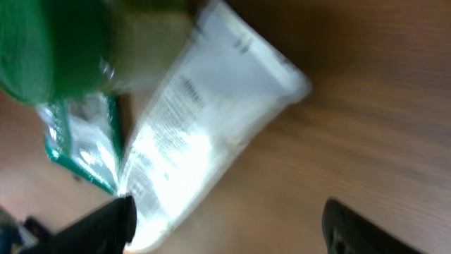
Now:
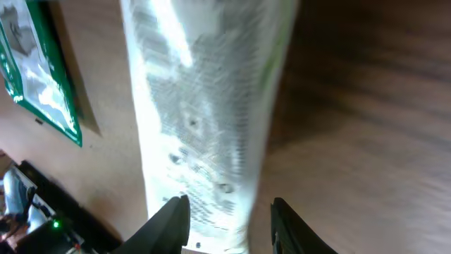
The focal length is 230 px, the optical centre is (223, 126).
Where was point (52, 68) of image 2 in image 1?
[111, 131]
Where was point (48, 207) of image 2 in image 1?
out of view
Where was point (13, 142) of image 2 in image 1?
[21, 197]
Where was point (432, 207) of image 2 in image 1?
out of view
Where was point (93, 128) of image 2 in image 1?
hidden
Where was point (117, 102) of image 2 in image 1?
hidden
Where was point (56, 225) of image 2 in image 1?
out of view
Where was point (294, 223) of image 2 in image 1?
on the gripper
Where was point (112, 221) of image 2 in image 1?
out of view
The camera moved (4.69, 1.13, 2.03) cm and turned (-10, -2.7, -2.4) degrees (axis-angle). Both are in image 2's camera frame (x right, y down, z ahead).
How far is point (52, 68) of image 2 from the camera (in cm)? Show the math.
Match in image 1: (111, 131)
Lens distortion: small
With the camera's turn undone = (111, 131) rotated by (10, 2.7, 2.4) degrees = (123, 86)
Disparity in x = 123 - 52 = 71 px
Pixels from centre = 123 - 223 = -100 px
Depth = (focal length * move right - pixels from centre * move ahead) / disparity = (230 * 4.69 - (-100) * 2.03) / 71 = (1078.7 - (-203)) / 71 = 1281.7 / 71 = 18.1 cm
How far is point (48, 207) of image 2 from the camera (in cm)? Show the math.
Match in image 1: out of view, so can't triangulate
Depth ≈ 38.9 cm
